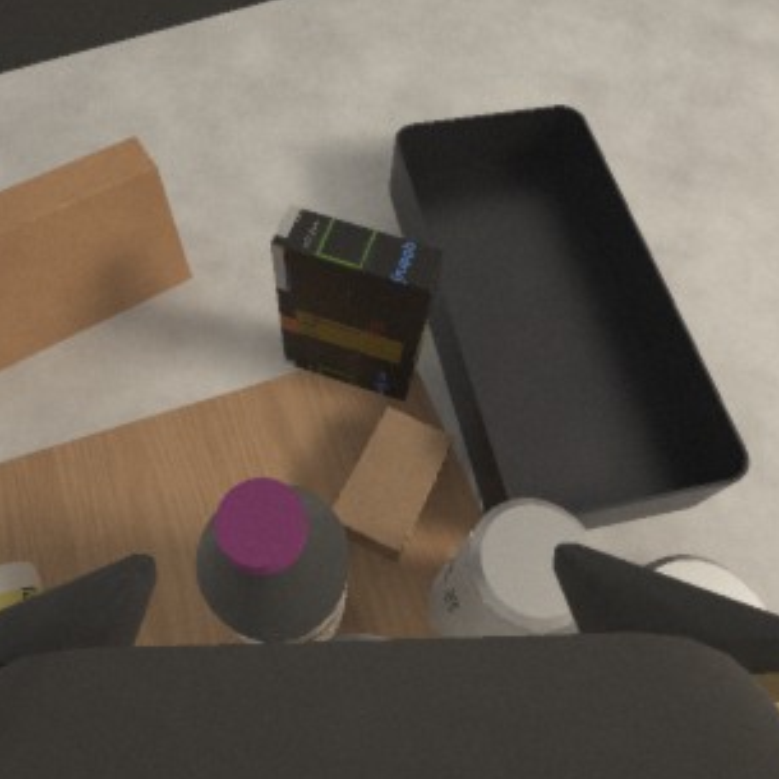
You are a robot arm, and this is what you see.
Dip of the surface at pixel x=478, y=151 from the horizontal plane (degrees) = 89
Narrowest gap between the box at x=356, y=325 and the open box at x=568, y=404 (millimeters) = 17
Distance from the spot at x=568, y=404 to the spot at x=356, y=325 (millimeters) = 162
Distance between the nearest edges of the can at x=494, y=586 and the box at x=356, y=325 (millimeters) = 109
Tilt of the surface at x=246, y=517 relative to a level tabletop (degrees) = 0
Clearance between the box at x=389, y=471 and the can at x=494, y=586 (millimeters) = 24
